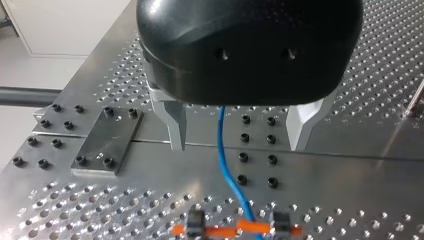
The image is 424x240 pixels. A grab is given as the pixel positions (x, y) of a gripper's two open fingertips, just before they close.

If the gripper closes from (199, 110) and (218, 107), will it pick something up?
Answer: No

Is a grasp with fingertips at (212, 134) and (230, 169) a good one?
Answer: No

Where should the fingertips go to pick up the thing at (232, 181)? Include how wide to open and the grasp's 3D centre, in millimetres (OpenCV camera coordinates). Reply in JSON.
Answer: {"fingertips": [[199, 173], [248, 163]], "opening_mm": 53, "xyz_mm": [9, 41, 315]}

